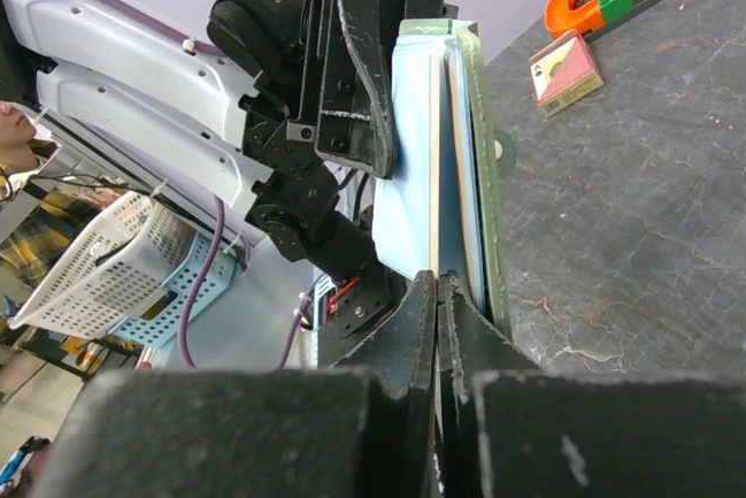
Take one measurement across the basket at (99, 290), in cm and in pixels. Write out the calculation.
True span ~ 25.3 cm
Edges: (67, 333), (166, 210)
Apparent span = sqrt((166 - 67)**2 + (333 - 210)**2) = 158 px
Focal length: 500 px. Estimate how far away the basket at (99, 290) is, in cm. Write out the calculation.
Depth = focal length * true span / apparent span = 500 * 25.3 / 158 = 80.1 cm
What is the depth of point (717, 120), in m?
0.36
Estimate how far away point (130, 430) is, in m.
0.03
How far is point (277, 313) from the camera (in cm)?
63.9
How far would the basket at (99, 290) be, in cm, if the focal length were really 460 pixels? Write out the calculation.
Depth = focal length * true span / apparent span = 460 * 25.3 / 158 = 73.7 cm
